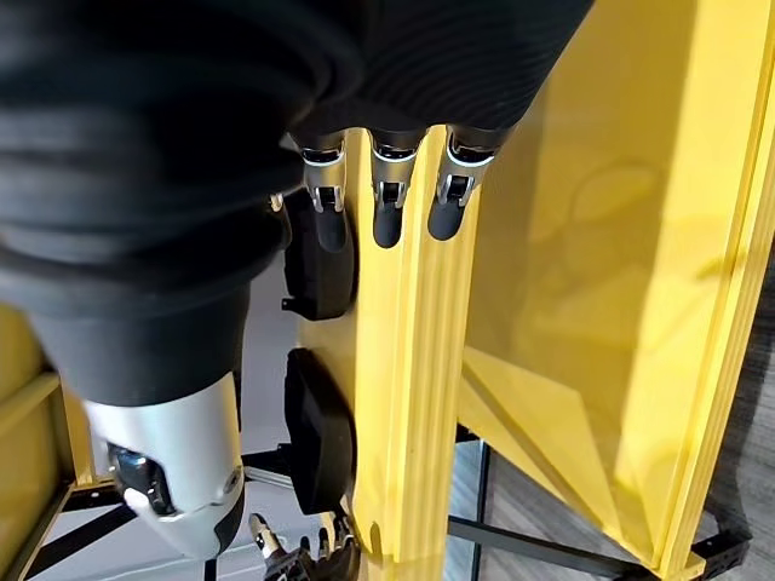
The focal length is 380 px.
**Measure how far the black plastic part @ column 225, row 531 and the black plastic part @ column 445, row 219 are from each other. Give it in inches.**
It comes to 4.9 inches.

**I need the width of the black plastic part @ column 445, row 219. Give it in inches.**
I'd estimate 0.5 inches.

